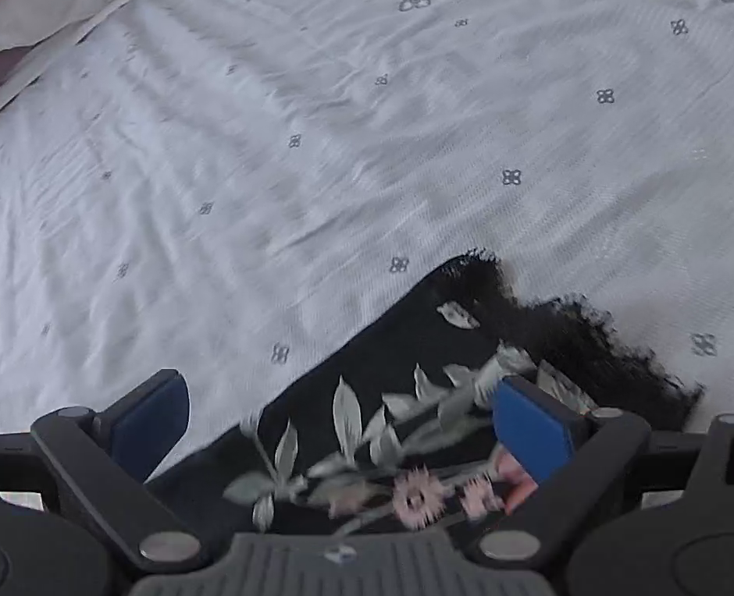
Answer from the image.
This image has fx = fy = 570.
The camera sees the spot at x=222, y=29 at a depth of 0.570 m.
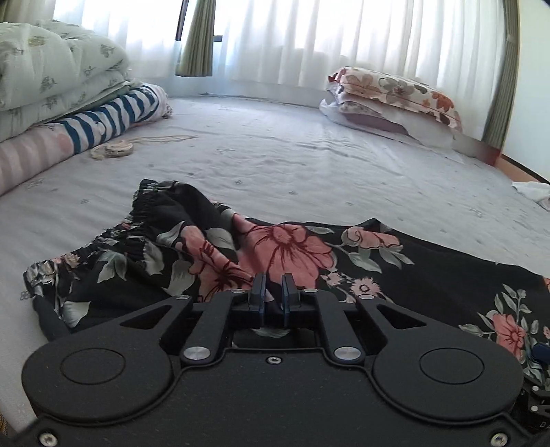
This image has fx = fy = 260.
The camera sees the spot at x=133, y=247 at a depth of 0.179 m.
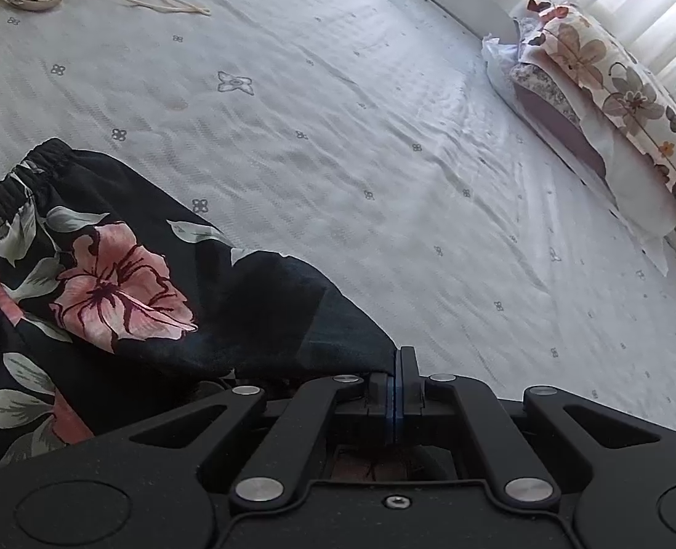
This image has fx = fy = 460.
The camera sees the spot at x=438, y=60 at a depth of 0.869 m.
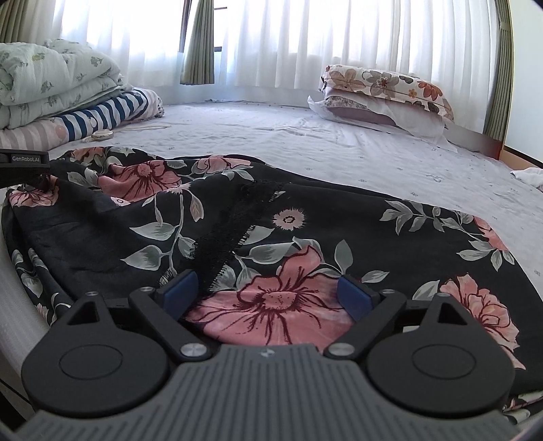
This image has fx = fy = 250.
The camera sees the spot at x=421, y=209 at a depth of 0.227 m.
